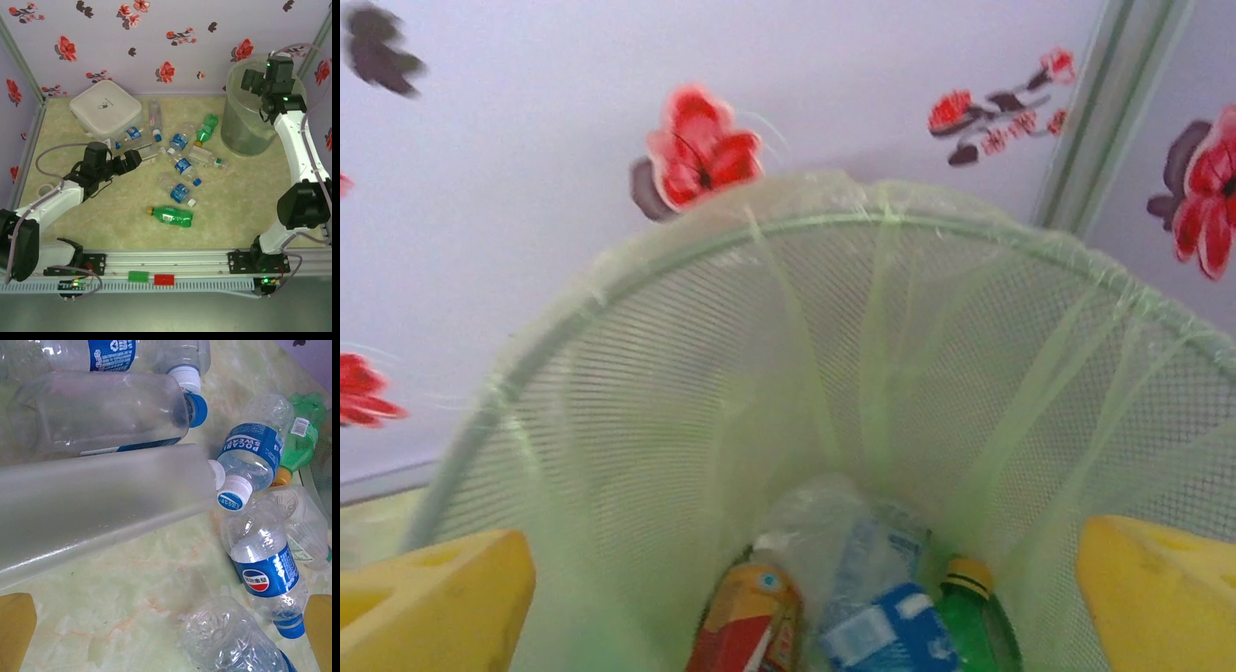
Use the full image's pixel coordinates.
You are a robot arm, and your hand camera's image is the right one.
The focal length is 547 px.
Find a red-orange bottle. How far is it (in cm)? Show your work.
Location: (746, 623)
Opposite edges: (704, 615), (800, 622)
Size in pixels = sqrt((800 - 704)^2 + (622 - 615)^2) = 96 px
True size: about 6.1 cm
Depth = focal length * true size / size in pixels = 547 * 6.1 / 96 = 34.8 cm
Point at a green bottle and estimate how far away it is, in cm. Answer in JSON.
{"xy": [977, 630], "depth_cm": 34.6}
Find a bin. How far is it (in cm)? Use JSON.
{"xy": [831, 239], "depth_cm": 22.9}
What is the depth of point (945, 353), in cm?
26.3
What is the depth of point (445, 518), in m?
0.160
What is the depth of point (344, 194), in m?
0.313
